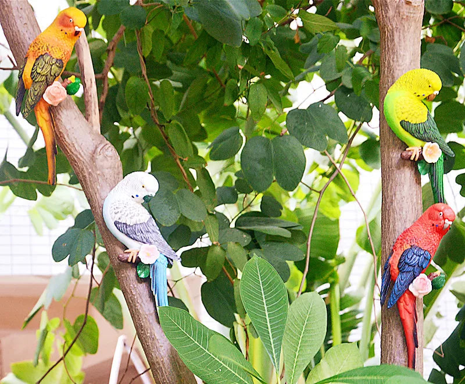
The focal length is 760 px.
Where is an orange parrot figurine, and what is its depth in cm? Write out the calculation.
Location: (47, 73)
Endpoints: (49, 183), (63, 10)
Apparent span = sqrt((63 - 49)^2 + (183 - 10)^2) = 174 px
True span ≈ 25.9 cm
Distance = focal length * true span / apparent span = 760 * 25.9 / 174 = 113.1 cm
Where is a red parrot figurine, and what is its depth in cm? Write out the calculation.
Location: (412, 266)
Endpoints: (408, 367), (432, 205)
Apparent span = sqrt((432 - 408)^2 + (367 - 205)^2) = 164 px
True span ≈ 22.7 cm
Distance = focal length * true span / apparent span = 760 * 22.7 / 164 = 105.2 cm
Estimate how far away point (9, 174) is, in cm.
137.6
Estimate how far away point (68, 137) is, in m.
1.136
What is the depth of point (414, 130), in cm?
109.5
